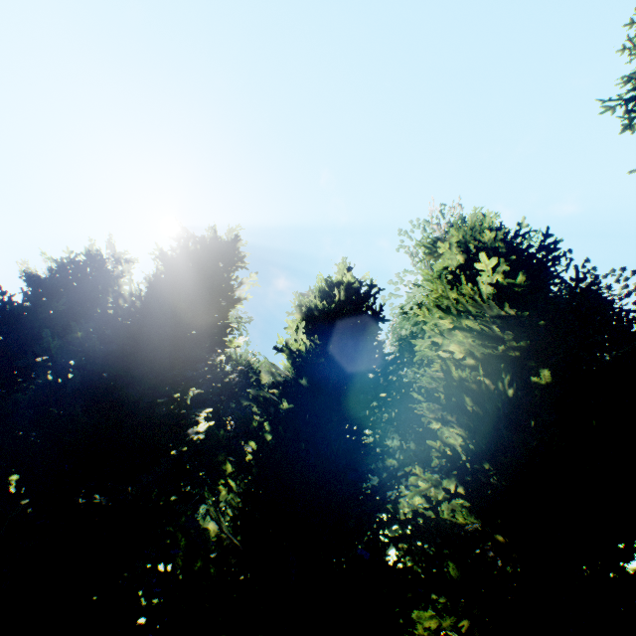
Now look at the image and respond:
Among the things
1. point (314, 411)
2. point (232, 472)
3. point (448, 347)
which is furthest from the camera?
point (448, 347)

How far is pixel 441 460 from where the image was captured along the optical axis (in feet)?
28.3

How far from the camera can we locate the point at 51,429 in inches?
263

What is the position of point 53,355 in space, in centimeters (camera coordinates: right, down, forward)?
(-579, 81, 695)

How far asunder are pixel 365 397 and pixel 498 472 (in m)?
3.30

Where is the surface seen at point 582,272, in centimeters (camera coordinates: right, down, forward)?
(1732, -296, 2080)

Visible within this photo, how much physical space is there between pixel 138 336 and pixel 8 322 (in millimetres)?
4106

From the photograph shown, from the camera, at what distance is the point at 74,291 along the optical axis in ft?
37.0

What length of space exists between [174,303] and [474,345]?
8473 millimetres

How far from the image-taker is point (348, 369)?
25.6 ft

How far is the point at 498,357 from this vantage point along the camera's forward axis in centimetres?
798

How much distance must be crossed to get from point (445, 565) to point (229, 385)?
23427mm

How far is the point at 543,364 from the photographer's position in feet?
22.4

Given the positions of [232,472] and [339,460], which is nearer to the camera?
[232,472]

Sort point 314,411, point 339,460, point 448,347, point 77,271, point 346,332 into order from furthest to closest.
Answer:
point 77,271 → point 448,347 → point 346,332 → point 314,411 → point 339,460

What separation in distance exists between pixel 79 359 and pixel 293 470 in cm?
604

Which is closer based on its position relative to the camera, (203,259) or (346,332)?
(346,332)

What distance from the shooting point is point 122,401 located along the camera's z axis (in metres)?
6.84

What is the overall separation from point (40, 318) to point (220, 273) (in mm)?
5382

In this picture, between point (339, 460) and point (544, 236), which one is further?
point (544, 236)

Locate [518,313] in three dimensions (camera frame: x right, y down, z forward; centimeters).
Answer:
(497, -11, 789)

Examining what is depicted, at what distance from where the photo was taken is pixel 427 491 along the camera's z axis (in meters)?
8.05

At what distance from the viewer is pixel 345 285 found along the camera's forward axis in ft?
32.1
